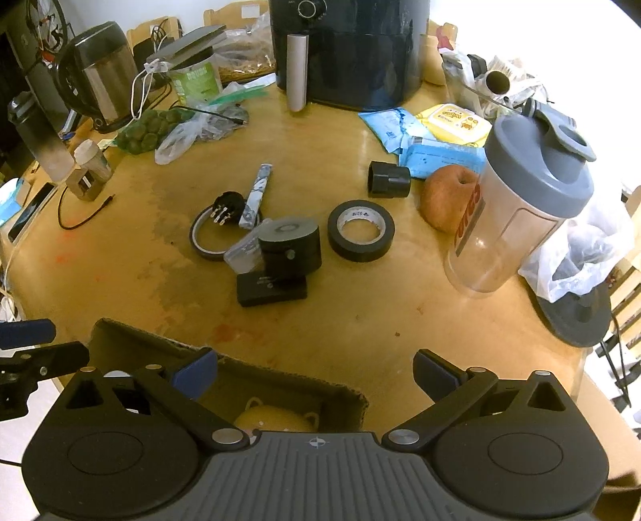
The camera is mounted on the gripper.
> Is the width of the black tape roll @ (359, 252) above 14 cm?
no
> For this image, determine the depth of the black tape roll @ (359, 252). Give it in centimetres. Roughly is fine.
30 cm, roughly.
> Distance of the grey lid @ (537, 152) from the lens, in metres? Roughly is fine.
It's roughly 0.14 m from the lens.
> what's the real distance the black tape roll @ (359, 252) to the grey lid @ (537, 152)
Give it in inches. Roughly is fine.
It's about 8 in.
